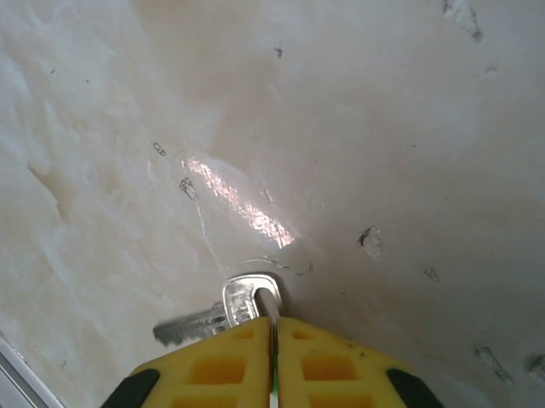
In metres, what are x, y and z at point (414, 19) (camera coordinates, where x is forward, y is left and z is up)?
(0.072, -0.031, 0.041)

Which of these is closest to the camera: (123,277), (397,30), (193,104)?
(397,30)

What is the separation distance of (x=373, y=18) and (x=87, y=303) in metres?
0.134

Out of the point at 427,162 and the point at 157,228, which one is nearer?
the point at 427,162

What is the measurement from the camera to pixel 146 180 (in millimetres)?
107

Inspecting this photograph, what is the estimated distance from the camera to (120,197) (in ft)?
0.368

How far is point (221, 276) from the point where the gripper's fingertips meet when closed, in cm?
2.3

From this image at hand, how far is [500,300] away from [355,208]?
0.038 m

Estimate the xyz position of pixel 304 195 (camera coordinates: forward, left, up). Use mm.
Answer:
(88, -8, 3)

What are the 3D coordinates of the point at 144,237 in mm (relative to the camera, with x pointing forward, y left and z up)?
(111, 43, -10)

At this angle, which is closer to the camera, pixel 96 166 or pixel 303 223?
pixel 303 223

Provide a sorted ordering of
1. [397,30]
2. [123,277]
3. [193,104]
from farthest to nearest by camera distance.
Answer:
[123,277], [193,104], [397,30]

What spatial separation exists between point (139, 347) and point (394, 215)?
3.96 inches

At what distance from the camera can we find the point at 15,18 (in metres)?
0.116

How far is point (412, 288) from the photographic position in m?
0.082

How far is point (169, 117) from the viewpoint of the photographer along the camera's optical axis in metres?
0.100

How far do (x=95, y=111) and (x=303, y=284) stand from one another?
0.087 m

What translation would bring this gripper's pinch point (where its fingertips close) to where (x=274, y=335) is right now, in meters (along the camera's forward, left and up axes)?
(-0.006, 0.000, 0.002)

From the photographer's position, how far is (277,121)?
0.088 meters

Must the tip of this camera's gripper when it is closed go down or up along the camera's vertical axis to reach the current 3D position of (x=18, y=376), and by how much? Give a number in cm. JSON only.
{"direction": "down", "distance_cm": 4.4}

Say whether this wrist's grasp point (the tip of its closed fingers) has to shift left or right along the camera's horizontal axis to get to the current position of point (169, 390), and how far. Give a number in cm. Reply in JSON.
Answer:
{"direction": "left", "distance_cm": 1.9}

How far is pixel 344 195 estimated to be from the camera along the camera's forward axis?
0.084 metres

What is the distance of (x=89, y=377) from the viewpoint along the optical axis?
13.5 centimetres

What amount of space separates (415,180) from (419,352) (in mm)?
44

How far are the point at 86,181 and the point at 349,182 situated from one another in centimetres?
9.1

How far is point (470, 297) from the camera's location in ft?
0.254
